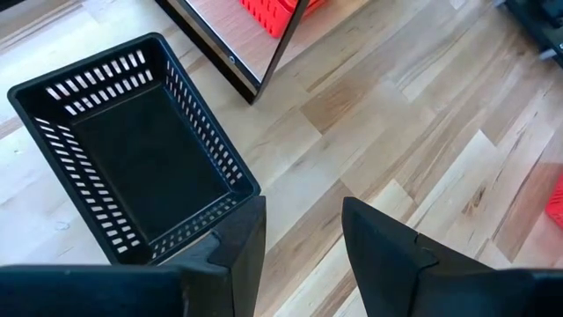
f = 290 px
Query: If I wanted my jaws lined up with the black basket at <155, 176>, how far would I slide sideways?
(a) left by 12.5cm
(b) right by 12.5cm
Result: a
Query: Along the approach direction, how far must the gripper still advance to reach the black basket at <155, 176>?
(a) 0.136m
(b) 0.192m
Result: a
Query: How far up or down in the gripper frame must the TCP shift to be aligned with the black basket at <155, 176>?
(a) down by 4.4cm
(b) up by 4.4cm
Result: a
